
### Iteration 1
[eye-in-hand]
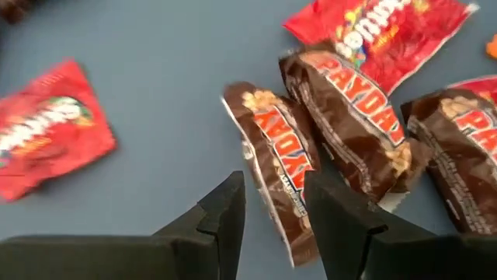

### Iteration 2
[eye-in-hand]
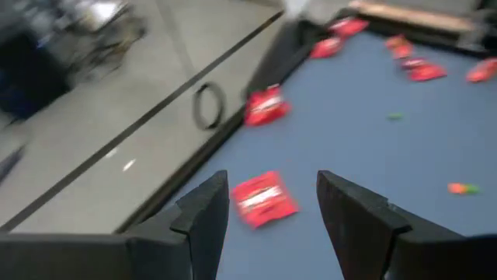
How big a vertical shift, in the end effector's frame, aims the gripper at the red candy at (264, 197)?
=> 14.3 centimetres down
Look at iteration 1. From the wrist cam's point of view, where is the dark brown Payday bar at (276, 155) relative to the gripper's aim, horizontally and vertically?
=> 0.2 centimetres right; 0.7 centimetres up
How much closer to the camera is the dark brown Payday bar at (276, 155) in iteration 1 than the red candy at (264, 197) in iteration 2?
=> 23.9 centimetres
